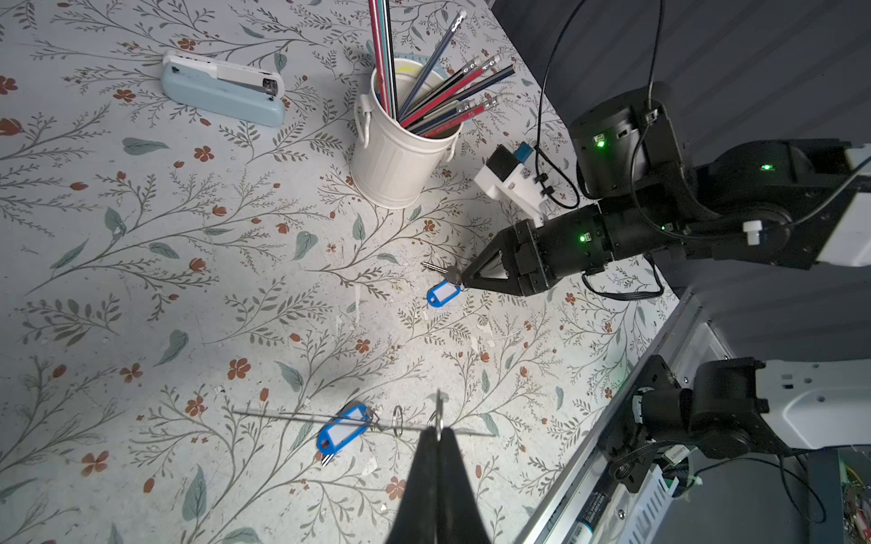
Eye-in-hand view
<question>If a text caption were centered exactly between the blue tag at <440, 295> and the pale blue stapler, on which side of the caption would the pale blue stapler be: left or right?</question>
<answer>Left</answer>
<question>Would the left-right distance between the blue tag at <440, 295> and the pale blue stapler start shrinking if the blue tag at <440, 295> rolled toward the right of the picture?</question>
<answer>No</answer>
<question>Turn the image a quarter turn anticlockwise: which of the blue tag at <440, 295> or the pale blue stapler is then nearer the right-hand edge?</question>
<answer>The blue tag</answer>
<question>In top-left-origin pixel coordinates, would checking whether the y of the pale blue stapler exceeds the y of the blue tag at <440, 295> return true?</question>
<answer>No</answer>
